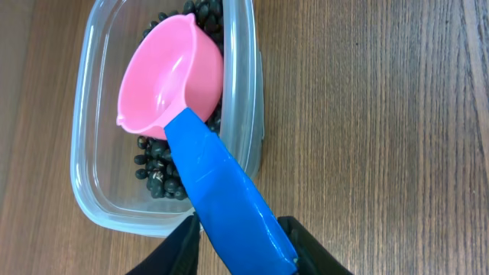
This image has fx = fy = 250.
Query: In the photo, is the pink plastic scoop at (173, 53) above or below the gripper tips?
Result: above
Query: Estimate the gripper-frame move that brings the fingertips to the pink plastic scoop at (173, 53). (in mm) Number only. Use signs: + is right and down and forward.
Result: -43, -55, 90
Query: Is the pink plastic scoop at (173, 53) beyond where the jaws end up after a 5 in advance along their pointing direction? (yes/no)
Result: no
